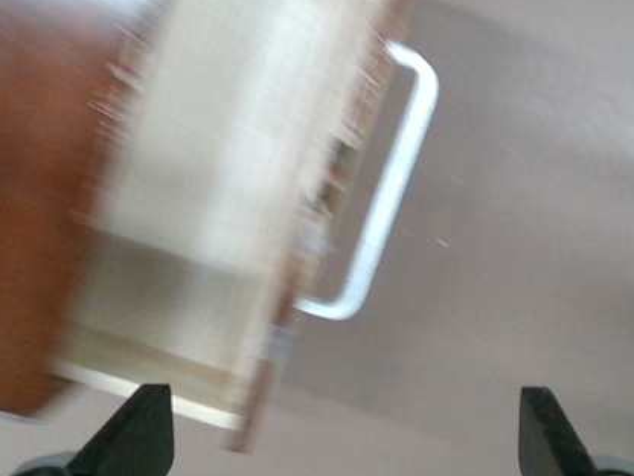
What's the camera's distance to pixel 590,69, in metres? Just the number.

0.462

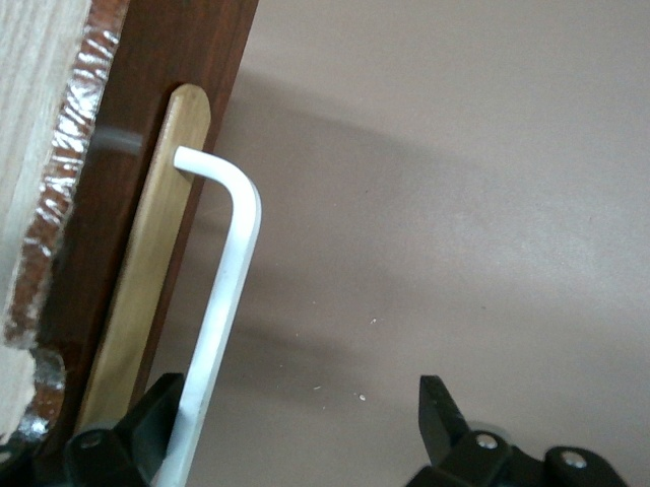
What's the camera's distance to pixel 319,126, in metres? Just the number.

0.276

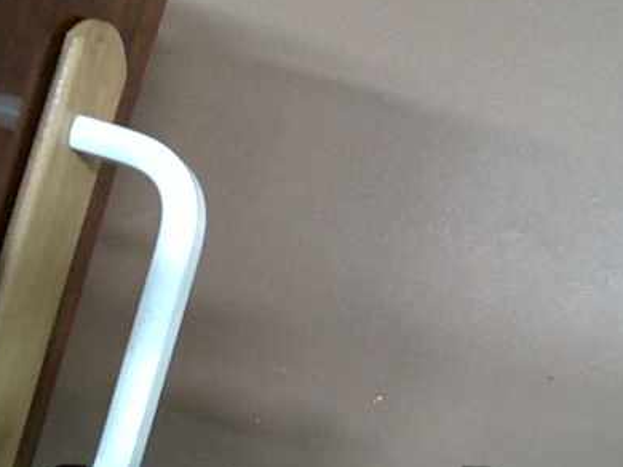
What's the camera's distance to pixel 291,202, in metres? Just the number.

0.278

